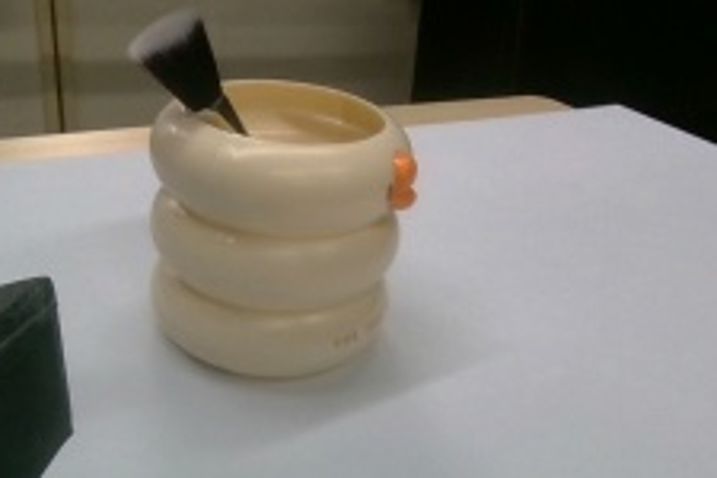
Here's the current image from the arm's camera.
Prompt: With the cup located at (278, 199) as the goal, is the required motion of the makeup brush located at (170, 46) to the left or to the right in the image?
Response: Right.

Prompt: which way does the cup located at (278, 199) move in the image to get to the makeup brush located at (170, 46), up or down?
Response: Up.

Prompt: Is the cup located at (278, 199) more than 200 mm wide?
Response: No.

